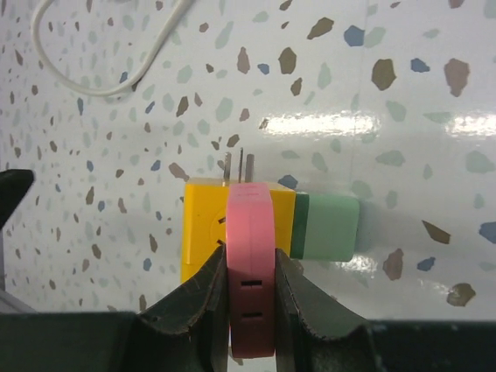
Input: With +z pointing forward from the camera, does the green plug at <326, 228> have the greater z coordinate compared with the pink plug at <250, 254>?
A) yes
B) no
Output: A) yes
Input: If the arm must grab whichever item is horizontally nearer the right edge of the image, which does it take, the green plug at <326, 228> or the pink plug at <250, 254>?
A) the green plug
B) the pink plug
Output: A) the green plug
Input: Scanning the photo from the right edge inward, does the cube at <204, 223> show up later than the green plug at <326, 228>?
A) yes
B) no
Output: A) yes
Input: Would the pink plug at <250, 254> lead if the pink plug at <250, 254> and the green plug at <326, 228> got reeled in toward the camera together?
A) no
B) yes
Output: B) yes
